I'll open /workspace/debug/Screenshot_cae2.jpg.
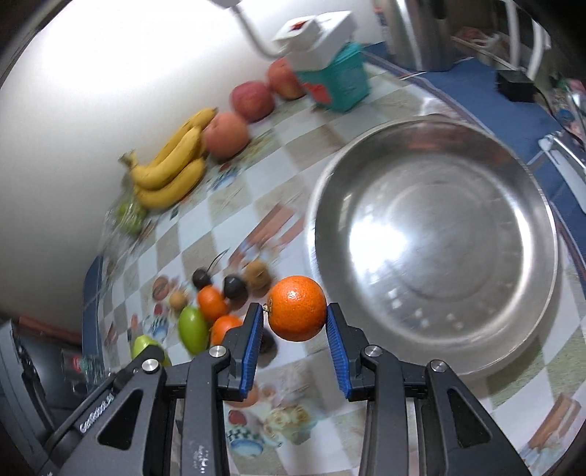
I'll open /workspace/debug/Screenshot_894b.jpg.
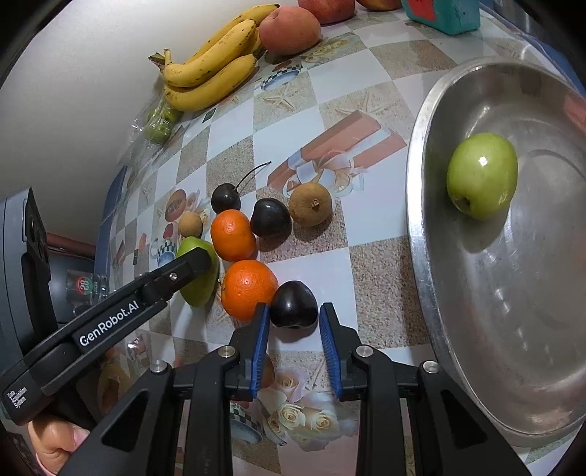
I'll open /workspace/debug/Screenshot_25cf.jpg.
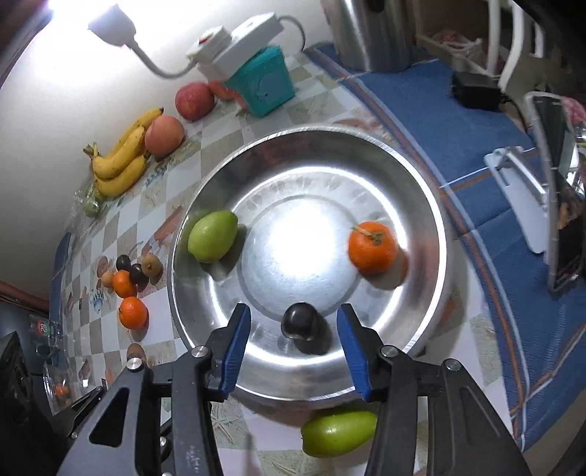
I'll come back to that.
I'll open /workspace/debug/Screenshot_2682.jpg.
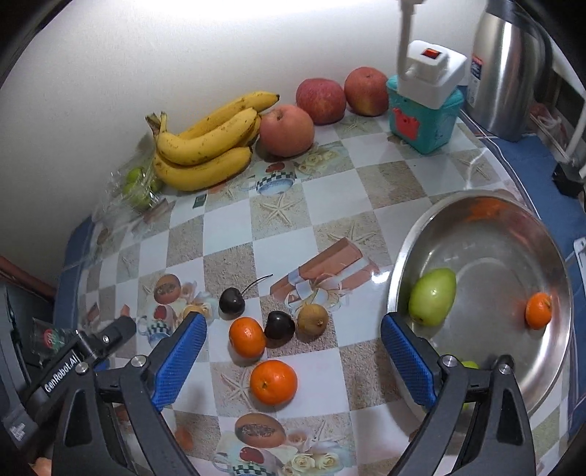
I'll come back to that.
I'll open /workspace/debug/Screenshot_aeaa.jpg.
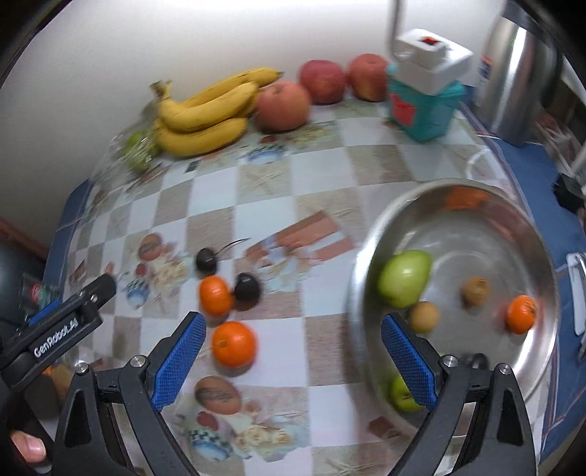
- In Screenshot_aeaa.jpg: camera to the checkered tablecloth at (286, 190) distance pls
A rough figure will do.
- Approximately 24 cm.
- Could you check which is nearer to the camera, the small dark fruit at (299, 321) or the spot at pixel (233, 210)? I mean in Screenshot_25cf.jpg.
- the small dark fruit at (299, 321)
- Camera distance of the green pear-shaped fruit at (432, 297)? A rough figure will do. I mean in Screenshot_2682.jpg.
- 14 cm, roughly.
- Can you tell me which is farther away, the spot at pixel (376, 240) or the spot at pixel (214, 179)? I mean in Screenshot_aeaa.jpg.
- The spot at pixel (214, 179), by depth.
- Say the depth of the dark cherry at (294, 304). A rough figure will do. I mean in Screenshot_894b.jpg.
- Estimated at 12 cm.
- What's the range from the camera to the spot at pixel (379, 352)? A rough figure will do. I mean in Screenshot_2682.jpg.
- 17 cm, roughly.
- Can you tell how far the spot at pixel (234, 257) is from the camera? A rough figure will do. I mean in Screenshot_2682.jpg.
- It's about 24 cm away.
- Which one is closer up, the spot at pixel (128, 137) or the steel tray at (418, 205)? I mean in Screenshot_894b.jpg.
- Going with the steel tray at (418, 205).
